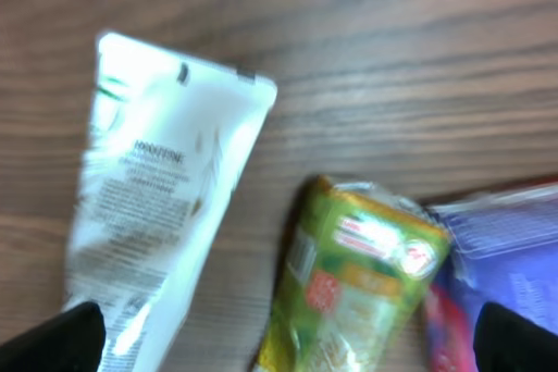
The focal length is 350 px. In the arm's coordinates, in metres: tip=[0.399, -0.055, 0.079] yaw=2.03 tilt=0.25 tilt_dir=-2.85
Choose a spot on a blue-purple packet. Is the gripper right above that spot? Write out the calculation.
Blue-purple packet: at (538, 261)
Going straight down, the gripper lands at: (274, 228)
Error right in the image: about 0.097 m
Error up in the image: about 0.003 m
Image right, in the arm's axes = (cos(yaw), sin(yaw)) = (cos(2.03), sin(2.03)) = (-0.443, 0.896)
Image up, in the arm's axes = (-sin(yaw), cos(yaw)) = (-0.896, -0.443)
Move = error right * image right + error up * image up = 0.097 * (-0.443, 0.896) + 0.003 * (-0.896, -0.443) = (-0.046, 0.086) m
Target = tip + move = (0.399, -0.055) + (-0.046, 0.086) = (0.353, 0.031) m
Distance to move = sqrt((-0.046)^2 + 0.086^2) = 0.098 m
Lined up (within 0.02 m)? 0.098 >= 0.02, so no
